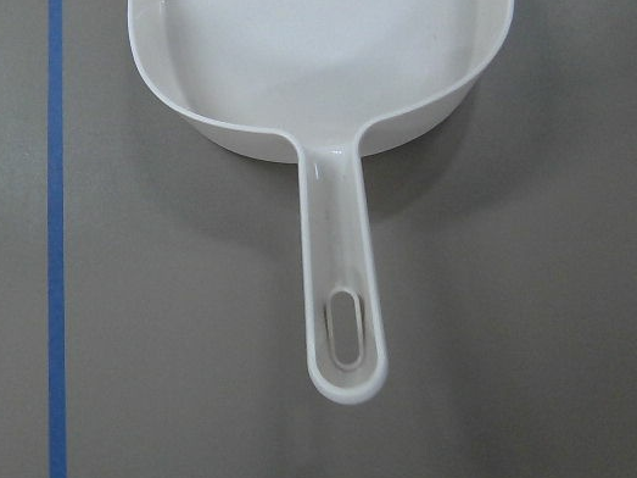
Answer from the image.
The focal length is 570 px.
Input: Give the pixel coordinates of a beige dustpan. If something is missing from the image, reply "absent".
Output: <320, 39>
Input: How far into the scene is point <188, 377>, counting from the camera (meters)?
Output: Approx. 0.321m.
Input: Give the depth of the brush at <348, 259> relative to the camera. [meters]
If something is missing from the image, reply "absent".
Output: absent
